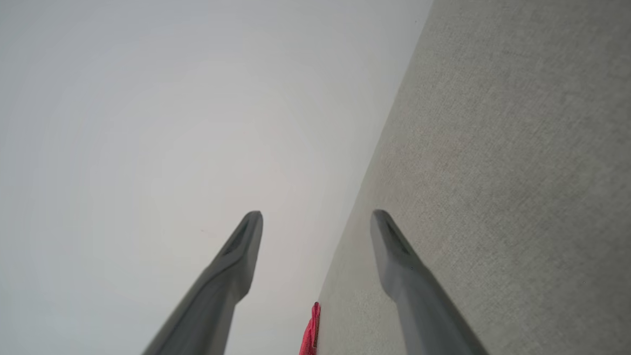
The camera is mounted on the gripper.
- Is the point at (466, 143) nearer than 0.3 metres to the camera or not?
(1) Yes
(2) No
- (1) Yes
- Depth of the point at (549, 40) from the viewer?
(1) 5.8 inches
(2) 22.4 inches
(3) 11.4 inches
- (1) 5.8 inches
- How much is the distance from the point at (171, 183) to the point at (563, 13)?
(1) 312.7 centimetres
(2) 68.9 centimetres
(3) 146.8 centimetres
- (2) 68.9 centimetres
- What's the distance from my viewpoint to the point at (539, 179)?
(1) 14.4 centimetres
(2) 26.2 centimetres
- (1) 14.4 centimetres
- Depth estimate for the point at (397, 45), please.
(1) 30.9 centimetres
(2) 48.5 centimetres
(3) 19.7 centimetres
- (2) 48.5 centimetres
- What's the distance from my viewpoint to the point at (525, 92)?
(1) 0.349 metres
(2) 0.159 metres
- (2) 0.159 metres
